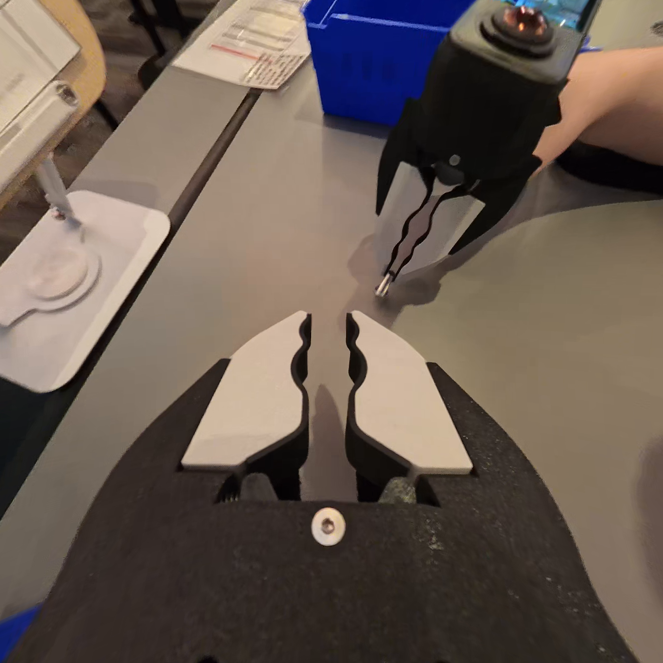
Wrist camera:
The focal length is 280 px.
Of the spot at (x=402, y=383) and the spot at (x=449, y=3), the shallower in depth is the spot at (x=402, y=383).
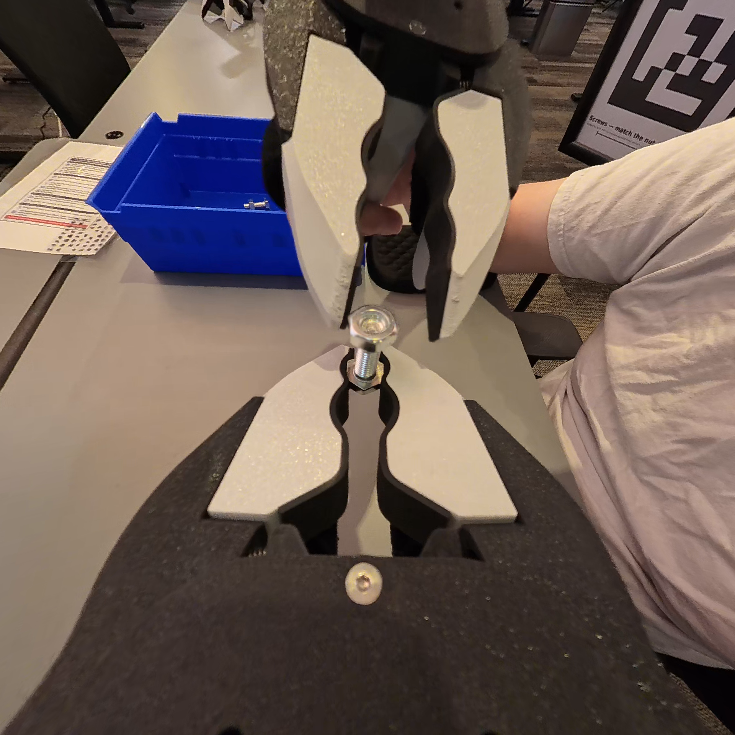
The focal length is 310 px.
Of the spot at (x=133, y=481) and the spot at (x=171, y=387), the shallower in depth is the spot at (x=133, y=481).
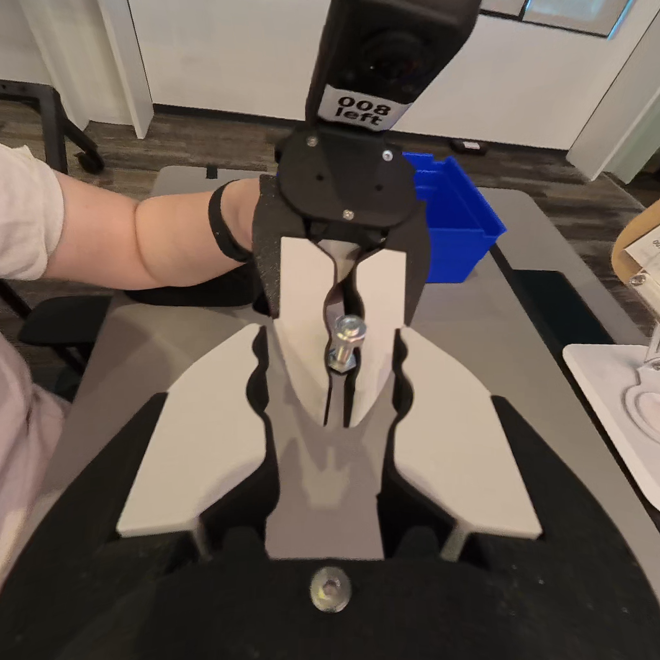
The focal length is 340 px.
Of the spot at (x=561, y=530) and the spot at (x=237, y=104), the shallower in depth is the spot at (x=561, y=530).
